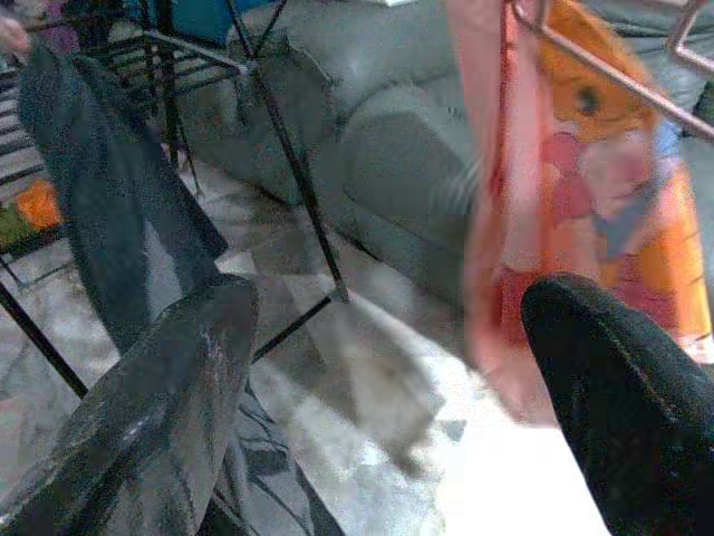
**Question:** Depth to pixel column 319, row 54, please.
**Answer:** ~87.0 centimetres

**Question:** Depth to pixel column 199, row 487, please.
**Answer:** ~7.2 centimetres

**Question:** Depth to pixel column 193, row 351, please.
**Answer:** ~6.7 centimetres

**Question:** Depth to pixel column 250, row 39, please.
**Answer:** ~88.2 centimetres

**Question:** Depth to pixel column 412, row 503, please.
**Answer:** ~77.8 centimetres

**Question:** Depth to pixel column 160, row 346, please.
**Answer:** ~6.7 centimetres

